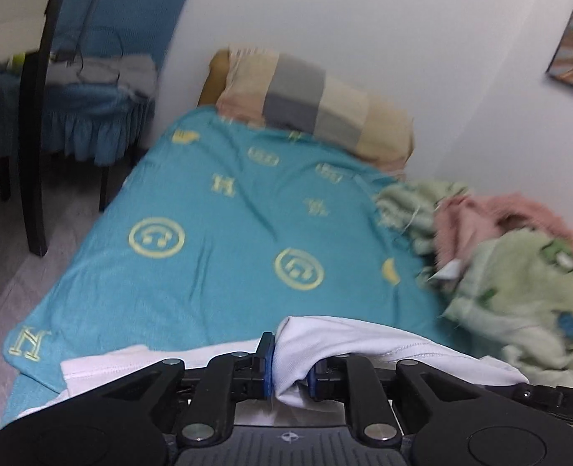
**At which pixel can you see the teal sheet, and how far away, in cm?**
(220, 242), 42.7 cm

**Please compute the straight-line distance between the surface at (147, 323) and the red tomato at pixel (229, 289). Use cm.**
Not in frame.

**What distance separates the surface at (302, 259) from the camera (cm)?**
46.9

**I'm trying to figure out if the surface at (396, 193) or the surface at (345, 12) is closer to the camera. Which?**
surface at (396, 193)

